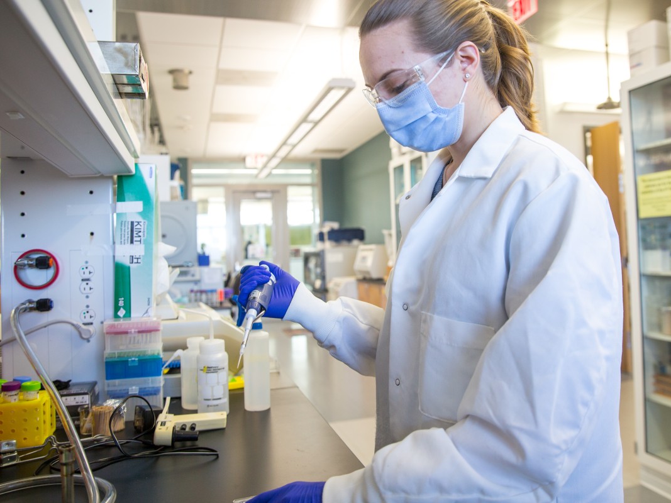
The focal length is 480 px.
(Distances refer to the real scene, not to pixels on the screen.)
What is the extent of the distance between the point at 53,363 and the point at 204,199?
750 cm

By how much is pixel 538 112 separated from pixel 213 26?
304 cm

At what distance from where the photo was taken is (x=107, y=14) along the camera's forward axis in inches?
41.3

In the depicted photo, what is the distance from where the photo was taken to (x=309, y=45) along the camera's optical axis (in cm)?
387

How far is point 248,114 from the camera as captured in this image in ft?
18.8

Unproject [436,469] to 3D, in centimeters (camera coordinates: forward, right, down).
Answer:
(61, 13, 28)

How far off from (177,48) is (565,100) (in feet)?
10.3

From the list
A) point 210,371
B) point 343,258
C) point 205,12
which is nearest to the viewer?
point 210,371

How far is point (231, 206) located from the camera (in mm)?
8529

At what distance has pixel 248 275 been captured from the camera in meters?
1.09

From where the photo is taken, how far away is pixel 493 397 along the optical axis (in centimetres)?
62

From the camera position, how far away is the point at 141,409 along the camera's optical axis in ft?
3.62

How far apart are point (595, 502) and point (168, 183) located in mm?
2978

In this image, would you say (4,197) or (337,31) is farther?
(337,31)

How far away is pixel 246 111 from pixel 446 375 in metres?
5.29

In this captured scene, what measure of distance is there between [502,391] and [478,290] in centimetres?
16

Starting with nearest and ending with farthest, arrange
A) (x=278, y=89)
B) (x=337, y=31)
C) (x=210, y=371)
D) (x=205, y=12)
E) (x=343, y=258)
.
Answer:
(x=210, y=371), (x=205, y=12), (x=337, y=31), (x=278, y=89), (x=343, y=258)

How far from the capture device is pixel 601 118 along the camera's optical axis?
4011 millimetres

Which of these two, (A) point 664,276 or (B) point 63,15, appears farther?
(A) point 664,276

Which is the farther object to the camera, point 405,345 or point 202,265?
point 202,265

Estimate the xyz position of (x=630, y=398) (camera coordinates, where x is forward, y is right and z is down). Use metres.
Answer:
(3.59, 2.17, 1.08)

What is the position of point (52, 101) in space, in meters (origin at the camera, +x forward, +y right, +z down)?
(0.65, -0.39, -0.20)

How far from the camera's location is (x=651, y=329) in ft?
8.49
